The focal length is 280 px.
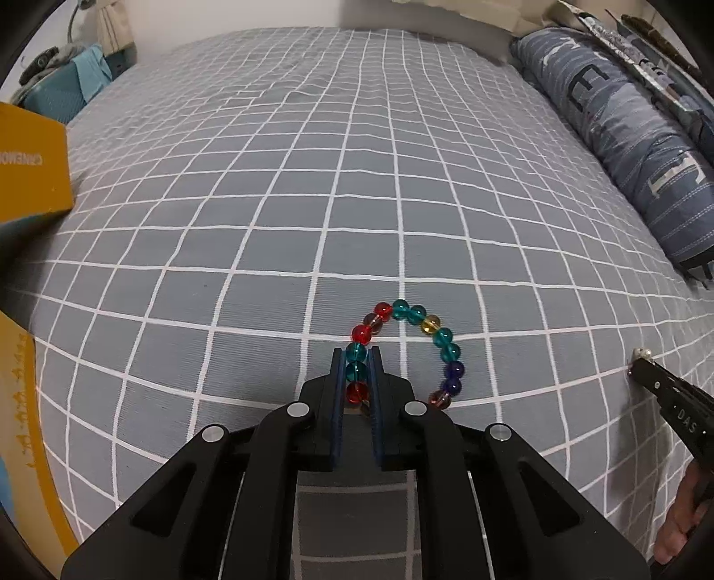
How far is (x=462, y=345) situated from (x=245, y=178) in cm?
20.4

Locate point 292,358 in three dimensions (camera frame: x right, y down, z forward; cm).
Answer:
(-3.0, 3.1, 12.6)

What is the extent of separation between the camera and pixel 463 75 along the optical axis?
47.8 centimetres

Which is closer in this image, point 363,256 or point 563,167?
point 363,256

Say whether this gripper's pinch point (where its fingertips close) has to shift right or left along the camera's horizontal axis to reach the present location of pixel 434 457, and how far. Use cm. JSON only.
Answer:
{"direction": "right", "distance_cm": 1.9}

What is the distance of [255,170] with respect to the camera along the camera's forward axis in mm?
209

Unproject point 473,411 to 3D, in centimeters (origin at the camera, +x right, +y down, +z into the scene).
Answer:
(5.9, 5.9, 11.9)

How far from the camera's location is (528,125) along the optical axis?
389mm

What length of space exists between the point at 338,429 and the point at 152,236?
0.623ft

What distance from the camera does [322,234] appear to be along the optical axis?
172 millimetres

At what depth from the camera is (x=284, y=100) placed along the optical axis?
1.021ft

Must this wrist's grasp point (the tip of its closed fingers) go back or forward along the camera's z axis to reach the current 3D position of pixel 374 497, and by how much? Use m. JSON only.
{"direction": "back", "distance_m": 0.036}

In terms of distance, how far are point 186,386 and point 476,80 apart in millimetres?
778

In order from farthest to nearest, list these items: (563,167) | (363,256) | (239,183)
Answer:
(563,167) > (239,183) > (363,256)

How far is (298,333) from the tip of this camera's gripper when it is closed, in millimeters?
32

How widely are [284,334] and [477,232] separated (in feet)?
0.506

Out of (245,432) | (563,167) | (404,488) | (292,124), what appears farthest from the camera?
(563,167)

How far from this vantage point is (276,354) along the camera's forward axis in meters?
0.127

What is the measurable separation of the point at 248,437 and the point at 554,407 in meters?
0.158

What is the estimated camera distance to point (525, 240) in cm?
19.2

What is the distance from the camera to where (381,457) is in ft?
0.200

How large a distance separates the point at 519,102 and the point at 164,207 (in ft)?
2.433

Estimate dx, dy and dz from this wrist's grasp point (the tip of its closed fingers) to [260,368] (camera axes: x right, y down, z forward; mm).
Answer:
(-45, 1, -9)

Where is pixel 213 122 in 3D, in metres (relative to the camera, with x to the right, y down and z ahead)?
(-0.186, -0.224, 0.273)

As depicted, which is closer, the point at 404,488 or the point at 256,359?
the point at 404,488

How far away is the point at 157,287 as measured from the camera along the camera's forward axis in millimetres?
139

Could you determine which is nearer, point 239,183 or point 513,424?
point 513,424
